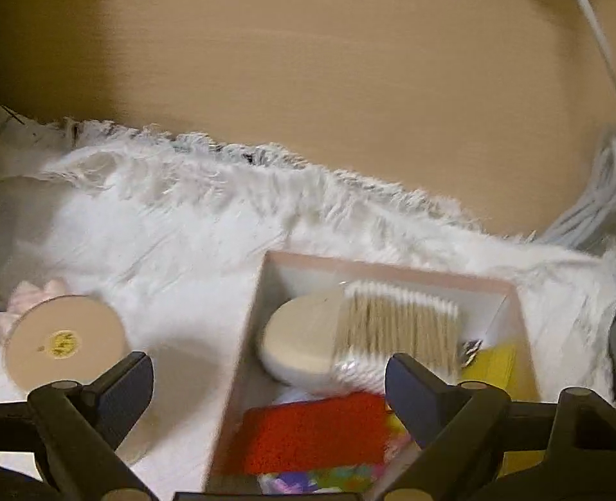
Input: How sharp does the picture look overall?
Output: Somewhat soft and grainy
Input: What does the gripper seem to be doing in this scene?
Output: Picking or sorting small items
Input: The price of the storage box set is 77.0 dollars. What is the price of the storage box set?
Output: The storage box set costs 77.0 dollars.
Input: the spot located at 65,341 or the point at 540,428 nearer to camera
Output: the point at 540,428
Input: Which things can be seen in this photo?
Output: Open box, cotton swabs, red item, round-topped object, frayed white cloth, cables, black gripper
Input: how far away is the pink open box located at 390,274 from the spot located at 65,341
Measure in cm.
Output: 22.3 cm
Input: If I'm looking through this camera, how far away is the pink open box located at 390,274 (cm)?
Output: 34.5 cm
